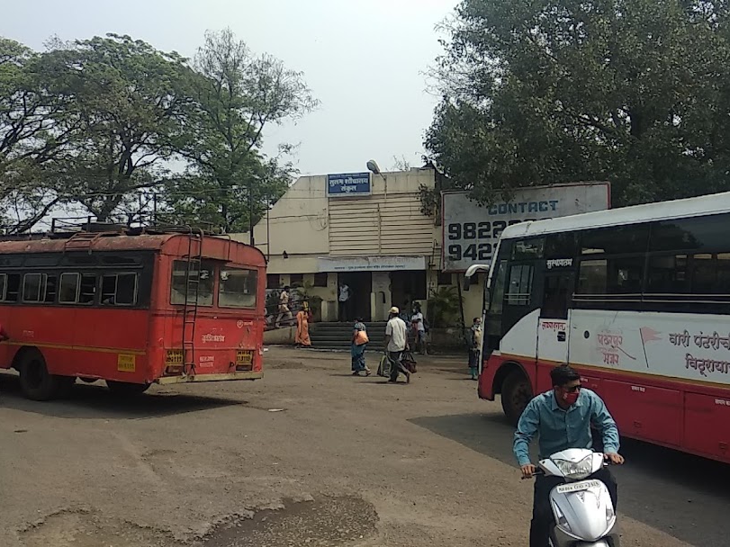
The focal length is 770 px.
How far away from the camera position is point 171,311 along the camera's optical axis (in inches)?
476

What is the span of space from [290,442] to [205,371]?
131 inches

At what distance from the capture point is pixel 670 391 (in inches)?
319

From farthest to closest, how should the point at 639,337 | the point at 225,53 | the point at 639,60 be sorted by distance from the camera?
the point at 225,53, the point at 639,60, the point at 639,337

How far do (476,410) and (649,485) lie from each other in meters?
5.15

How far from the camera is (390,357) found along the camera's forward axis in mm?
17335

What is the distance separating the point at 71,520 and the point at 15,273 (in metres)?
8.71

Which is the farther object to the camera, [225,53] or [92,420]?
[225,53]

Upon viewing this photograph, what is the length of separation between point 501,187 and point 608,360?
13741mm

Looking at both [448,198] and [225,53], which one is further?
[225,53]

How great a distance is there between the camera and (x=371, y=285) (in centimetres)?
2992

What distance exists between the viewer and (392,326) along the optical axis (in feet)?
55.9

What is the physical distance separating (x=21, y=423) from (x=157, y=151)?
2344 centimetres

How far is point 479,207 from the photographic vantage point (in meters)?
24.2

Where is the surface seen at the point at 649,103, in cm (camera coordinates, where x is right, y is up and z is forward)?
(732, 437, 1961)

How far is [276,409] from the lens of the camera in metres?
12.7

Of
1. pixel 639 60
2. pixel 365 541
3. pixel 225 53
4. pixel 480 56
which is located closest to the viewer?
pixel 365 541

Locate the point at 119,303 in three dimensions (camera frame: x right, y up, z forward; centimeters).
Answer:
(-390, -48, 1230)

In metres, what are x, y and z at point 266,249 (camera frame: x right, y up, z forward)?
(-3.92, 0.95, 30.84)

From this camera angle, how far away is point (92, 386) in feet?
52.9

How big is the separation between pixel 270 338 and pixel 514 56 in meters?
13.7

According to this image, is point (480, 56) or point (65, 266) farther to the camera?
point (480, 56)

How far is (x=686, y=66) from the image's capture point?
61.8 feet
